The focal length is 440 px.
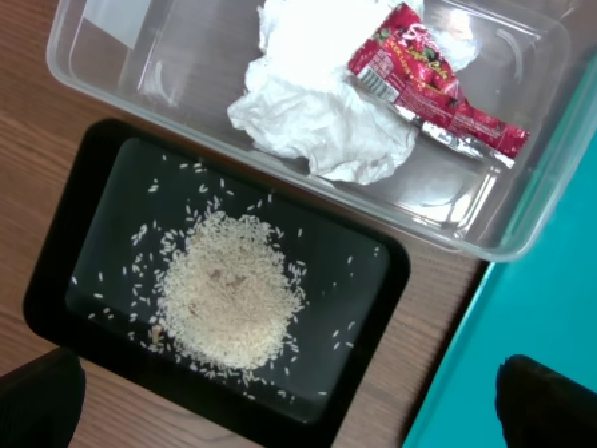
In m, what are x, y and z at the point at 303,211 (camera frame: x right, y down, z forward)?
(0.004, -0.010, 0.358)

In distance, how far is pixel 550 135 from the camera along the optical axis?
0.326 metres

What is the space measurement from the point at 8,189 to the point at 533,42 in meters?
0.461

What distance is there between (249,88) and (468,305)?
240 mm

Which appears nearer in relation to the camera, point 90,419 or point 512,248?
point 512,248

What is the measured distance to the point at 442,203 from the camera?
0.345 meters

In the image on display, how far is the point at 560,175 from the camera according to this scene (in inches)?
9.43

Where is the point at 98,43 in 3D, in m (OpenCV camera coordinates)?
(-0.143, -0.129, 0.304)

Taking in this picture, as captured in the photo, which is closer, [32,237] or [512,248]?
[512,248]

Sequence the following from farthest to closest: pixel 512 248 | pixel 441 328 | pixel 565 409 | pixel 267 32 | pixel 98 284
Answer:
1. pixel 98 284
2. pixel 441 328
3. pixel 267 32
4. pixel 512 248
5. pixel 565 409

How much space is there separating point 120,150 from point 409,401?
324mm

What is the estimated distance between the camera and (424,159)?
343mm

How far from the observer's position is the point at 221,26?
356 mm

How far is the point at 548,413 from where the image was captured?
79mm

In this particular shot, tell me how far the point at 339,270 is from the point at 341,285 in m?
0.012

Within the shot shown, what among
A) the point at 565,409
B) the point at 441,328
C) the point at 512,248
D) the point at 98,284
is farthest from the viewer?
the point at 98,284

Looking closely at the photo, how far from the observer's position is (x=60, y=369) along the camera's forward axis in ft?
0.281

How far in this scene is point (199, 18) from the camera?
356 millimetres

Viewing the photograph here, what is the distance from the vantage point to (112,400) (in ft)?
1.282

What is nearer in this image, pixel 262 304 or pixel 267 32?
pixel 267 32

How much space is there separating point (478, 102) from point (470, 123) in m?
0.047

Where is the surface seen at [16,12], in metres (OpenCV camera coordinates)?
(-0.253, -0.189, 0.381)

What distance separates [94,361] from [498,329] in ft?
1.113
